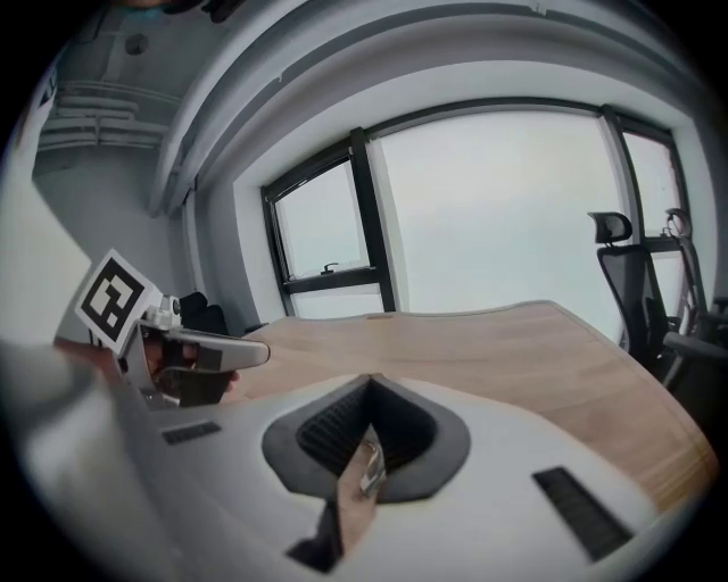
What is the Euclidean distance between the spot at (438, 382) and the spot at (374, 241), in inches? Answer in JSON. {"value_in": 31.4}
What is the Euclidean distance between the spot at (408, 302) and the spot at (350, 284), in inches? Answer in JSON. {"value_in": 15.5}
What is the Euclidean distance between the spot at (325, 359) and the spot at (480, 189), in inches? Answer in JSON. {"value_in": 42.0}
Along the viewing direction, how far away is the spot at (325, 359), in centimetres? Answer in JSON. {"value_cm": 46.4}
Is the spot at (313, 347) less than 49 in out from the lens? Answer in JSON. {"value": true}
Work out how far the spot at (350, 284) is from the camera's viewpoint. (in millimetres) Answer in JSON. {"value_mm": 1127}
